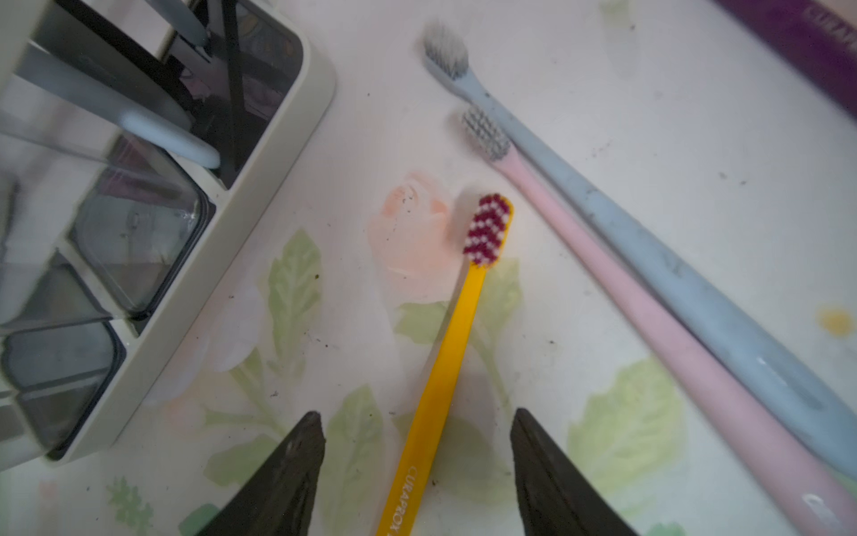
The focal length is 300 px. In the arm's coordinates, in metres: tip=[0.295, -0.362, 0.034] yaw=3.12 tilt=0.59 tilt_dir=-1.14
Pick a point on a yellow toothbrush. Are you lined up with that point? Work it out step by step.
Yellow toothbrush: at (445, 366)
Spot straight below the gripper: (432, 407)
Error right in the image ≈ 0.006 m
Error up in the image ≈ 0.013 m
Image right, in the arm's axes = (cos(yaw), sin(yaw)) = (cos(3.12), sin(3.12)) = (-1.000, 0.022)
Image up, in the arm's axes = (-sin(yaw), cos(yaw)) = (-0.022, -1.000)
Move = error right * image right + error up * image up = 0.006 * (-1.000, 0.022) + 0.013 * (-0.022, -1.000) = (-0.006, -0.013) m
Target = tip + move = (0.295, -0.362) + (-0.006, -0.013) = (0.289, -0.375) m
Length of the move = sqrt((-0.006)^2 + (-0.013)^2) = 0.014 m
Lined up (within 0.02 m)? 0.014 < 0.02, so yes
